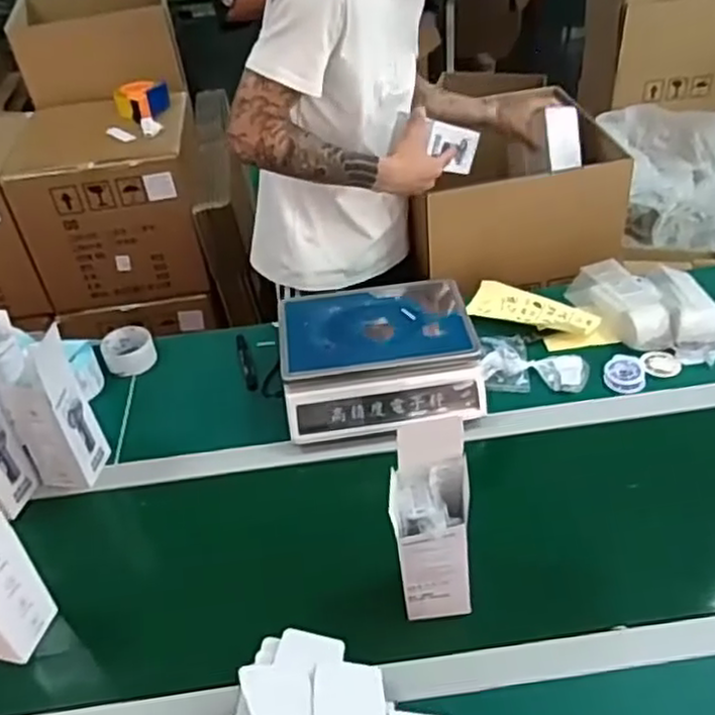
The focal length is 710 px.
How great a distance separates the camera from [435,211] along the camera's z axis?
1.33m

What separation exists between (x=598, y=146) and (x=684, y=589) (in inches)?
31.21

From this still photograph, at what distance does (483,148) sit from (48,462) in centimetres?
98.9

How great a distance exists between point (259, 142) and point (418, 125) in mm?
242

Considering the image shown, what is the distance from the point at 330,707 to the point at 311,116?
846 millimetres

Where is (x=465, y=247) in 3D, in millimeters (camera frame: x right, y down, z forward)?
(203, -207, 1344)

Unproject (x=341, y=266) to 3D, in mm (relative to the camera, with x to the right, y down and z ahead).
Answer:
(-28, -165, 1284)

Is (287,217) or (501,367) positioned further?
(287,217)

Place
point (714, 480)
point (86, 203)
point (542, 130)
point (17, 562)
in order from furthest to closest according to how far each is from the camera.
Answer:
point (86, 203), point (542, 130), point (714, 480), point (17, 562)

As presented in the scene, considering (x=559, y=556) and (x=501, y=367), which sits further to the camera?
(x=559, y=556)

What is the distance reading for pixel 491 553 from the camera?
1312mm

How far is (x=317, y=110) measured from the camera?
1.11 metres

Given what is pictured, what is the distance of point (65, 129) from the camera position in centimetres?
158.9

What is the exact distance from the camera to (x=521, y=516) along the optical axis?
1.28 metres

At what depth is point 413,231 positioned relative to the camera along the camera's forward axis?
136.5 cm

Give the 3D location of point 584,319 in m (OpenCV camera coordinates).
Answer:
(0.373, -0.062, 1.172)

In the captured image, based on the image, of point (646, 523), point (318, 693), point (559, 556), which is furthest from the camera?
point (559, 556)

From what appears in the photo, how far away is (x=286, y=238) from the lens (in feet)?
4.04

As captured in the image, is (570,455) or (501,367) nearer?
(501,367)

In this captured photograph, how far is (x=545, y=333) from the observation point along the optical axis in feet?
3.87

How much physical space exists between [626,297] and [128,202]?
42.35 inches

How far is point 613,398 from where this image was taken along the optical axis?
3.312 ft

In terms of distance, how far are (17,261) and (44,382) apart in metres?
0.89
